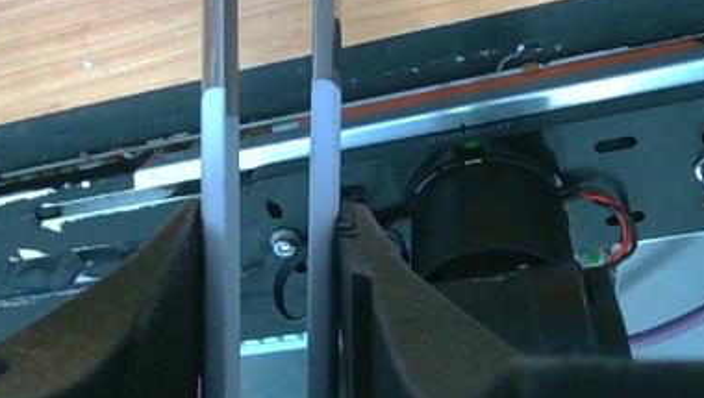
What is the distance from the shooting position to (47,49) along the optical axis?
1.041ft

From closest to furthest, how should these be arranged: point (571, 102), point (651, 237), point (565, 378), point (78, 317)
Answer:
1. point (565, 378)
2. point (78, 317)
3. point (571, 102)
4. point (651, 237)

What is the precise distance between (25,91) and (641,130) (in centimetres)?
25.6

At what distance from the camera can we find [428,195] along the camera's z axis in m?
0.315

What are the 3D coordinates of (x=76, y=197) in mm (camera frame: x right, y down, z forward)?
(-130, -1, 372)

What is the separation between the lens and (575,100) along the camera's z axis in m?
0.319

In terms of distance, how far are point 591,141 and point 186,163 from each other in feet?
0.572

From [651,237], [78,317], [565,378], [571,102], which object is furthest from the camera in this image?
[651,237]

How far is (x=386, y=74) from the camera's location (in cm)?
33.8

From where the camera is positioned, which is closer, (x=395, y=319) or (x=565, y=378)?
(x=565, y=378)

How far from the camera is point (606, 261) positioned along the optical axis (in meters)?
0.359

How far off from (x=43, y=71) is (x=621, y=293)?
0.921 feet

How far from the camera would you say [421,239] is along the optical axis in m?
0.301

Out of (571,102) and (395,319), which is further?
(571,102)

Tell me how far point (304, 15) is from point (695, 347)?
0.833 ft

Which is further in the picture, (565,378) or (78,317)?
(78,317)

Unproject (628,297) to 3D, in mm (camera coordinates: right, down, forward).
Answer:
(130, 45, 388)

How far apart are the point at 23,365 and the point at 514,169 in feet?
0.843

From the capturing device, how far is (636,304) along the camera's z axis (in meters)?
0.390

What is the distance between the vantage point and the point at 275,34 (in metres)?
0.307

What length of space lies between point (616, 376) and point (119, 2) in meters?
0.297

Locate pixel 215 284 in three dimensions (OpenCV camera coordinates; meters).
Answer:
(-0.021, 0.013, 0.121)

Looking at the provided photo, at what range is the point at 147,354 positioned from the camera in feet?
0.278
